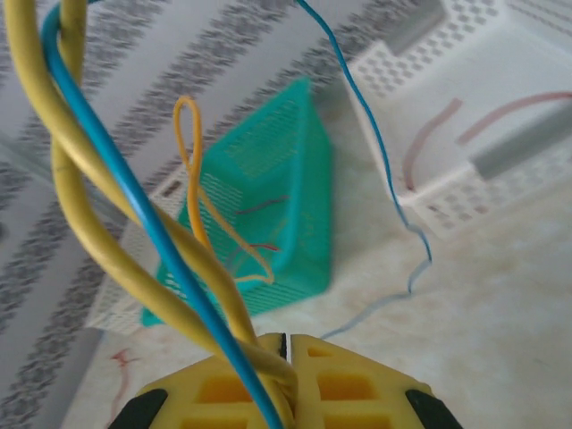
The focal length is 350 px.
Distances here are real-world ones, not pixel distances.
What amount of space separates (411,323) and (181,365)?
13.98 inches

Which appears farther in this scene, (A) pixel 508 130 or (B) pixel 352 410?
(A) pixel 508 130

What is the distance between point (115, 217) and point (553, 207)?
3.197 feet

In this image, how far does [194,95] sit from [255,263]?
0.365 metres

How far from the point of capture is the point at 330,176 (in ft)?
1.649

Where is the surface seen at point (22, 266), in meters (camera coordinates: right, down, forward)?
(-0.589, 0.108, 0.777)

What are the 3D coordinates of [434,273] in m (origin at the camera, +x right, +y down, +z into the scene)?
(0.136, 0.051, 0.320)

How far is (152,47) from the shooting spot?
2.013ft

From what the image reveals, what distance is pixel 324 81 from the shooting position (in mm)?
621

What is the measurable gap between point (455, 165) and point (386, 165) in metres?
0.096

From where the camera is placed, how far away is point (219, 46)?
59.7 centimetres

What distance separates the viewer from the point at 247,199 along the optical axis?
650 millimetres

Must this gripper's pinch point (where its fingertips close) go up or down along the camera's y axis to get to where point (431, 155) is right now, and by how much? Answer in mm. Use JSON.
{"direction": "up", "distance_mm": 108}

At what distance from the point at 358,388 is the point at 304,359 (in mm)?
12

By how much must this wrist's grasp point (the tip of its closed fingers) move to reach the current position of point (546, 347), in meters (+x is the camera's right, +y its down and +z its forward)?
(0.175, 0.052, 0.141)

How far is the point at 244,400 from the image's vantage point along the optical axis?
71 millimetres

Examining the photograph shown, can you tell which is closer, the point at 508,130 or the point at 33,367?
the point at 508,130

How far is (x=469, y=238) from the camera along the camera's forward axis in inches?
12.44

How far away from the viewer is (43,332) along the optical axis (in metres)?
0.763

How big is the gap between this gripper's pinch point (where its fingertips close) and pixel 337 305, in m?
0.296

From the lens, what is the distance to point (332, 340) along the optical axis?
1.170 ft

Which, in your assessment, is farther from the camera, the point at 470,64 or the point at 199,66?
the point at 199,66

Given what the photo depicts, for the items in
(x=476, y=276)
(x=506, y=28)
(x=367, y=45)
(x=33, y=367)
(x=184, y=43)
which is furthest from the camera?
(x=33, y=367)

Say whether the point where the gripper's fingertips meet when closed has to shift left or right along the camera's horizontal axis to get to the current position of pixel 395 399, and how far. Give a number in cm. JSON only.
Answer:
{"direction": "right", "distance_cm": 1.8}

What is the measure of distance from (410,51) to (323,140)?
0.164 metres

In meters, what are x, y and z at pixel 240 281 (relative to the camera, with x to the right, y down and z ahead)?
(-0.043, 0.059, 0.330)

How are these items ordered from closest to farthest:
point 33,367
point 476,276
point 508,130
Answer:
point 476,276
point 508,130
point 33,367
